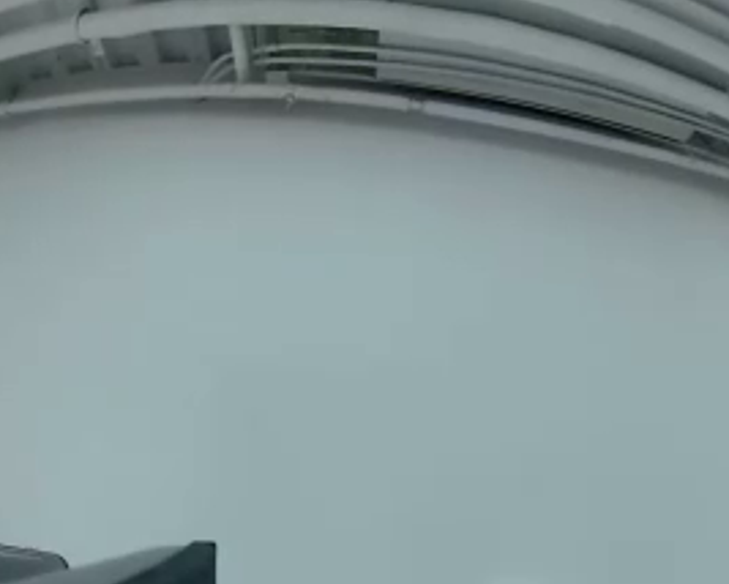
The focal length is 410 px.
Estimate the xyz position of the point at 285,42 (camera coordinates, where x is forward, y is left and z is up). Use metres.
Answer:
(1.358, 0.293, 0.852)

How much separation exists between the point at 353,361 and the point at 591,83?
125.9cm

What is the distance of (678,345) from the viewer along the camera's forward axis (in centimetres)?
88.9

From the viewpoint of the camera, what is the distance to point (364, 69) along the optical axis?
1383 millimetres

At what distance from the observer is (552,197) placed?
120.1 centimetres

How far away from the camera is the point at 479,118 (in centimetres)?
129.8

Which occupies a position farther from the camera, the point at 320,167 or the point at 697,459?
the point at 320,167

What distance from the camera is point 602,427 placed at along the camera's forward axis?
0.766 meters

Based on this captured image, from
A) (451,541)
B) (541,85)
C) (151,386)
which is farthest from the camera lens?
(541,85)

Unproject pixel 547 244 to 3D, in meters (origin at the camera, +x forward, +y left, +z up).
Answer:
(1.082, -0.505, 0.146)

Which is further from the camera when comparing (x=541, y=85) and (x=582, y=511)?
(x=541, y=85)

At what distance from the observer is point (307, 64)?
1377mm

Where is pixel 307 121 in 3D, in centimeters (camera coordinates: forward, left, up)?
(139.2, 20.3, 57.4)

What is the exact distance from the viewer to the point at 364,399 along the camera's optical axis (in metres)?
0.818

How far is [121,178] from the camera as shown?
4.057ft

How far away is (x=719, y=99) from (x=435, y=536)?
1629 mm

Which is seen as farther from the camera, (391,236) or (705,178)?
(705,178)

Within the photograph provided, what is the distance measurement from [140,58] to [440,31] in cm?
139.6

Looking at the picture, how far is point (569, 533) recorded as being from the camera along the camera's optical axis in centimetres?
63.9

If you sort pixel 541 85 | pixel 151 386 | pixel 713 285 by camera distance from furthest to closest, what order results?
pixel 541 85 > pixel 713 285 > pixel 151 386

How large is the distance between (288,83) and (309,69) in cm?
8.8

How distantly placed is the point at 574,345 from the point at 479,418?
32.0 centimetres

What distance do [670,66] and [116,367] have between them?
1.848 meters
